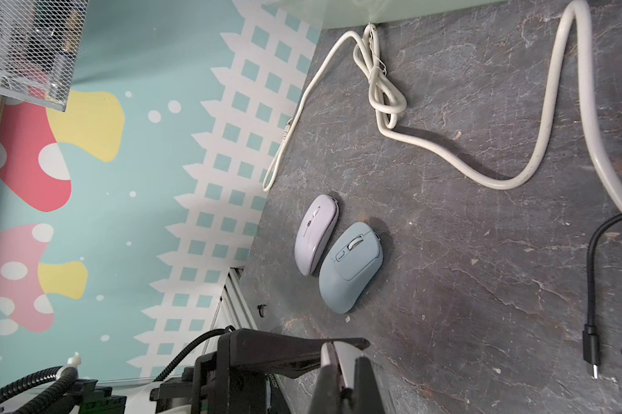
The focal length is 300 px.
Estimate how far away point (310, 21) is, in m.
0.52
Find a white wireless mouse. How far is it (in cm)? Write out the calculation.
Pixel: (319, 219)
Opposite edges: (298, 267), (330, 197)
Size in pixels = √((330 − 298)² + (267 − 197)²) = 77 px
Actual size ≈ 10.7 cm
Distance = focal length × actual size ÷ size in pixels = 300 × 10.7 ÷ 77 = 41.7 cm
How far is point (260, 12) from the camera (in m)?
0.58
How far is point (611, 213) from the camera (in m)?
0.19
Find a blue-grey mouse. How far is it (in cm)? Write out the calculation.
Pixel: (353, 261)
Opposite edges: (324, 301), (373, 231)
Size in pixels = √((373 − 324)² + (301 − 231)²) = 85 px
Actual size ≈ 9.7 cm
Distance = focal length × actual size ÷ size in pixels = 300 × 9.7 ÷ 85 = 34.2 cm
